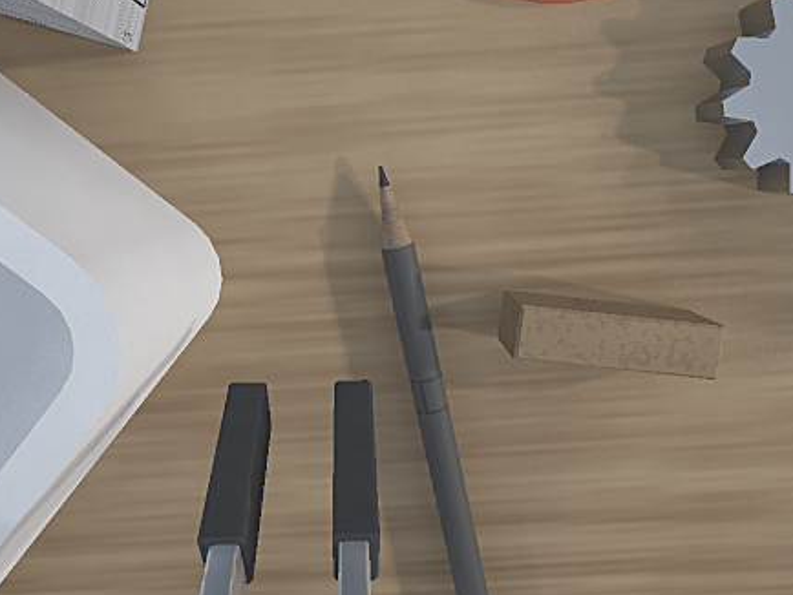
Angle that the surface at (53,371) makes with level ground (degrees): 0
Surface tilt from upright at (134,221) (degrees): 0
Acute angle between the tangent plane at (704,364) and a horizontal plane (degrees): 0
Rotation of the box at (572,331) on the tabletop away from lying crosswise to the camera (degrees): 7
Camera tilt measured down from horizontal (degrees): 78
